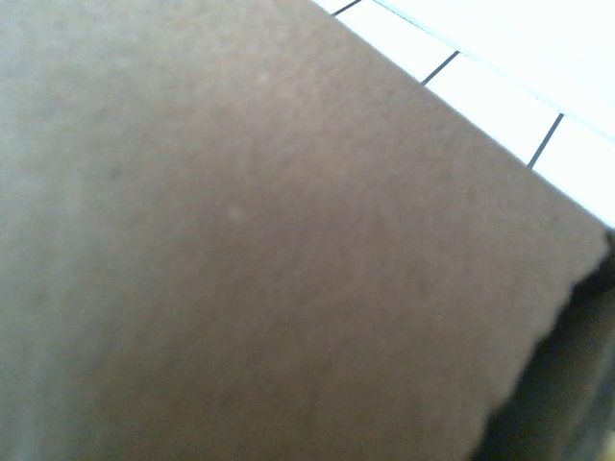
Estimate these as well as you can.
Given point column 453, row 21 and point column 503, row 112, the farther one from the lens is point column 453, row 21.
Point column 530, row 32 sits 0.315 meters from the camera.
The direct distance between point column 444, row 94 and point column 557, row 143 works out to 0.093 meters.
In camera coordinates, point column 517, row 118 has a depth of 0.293 meters.
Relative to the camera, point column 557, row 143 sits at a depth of 0.286 meters.
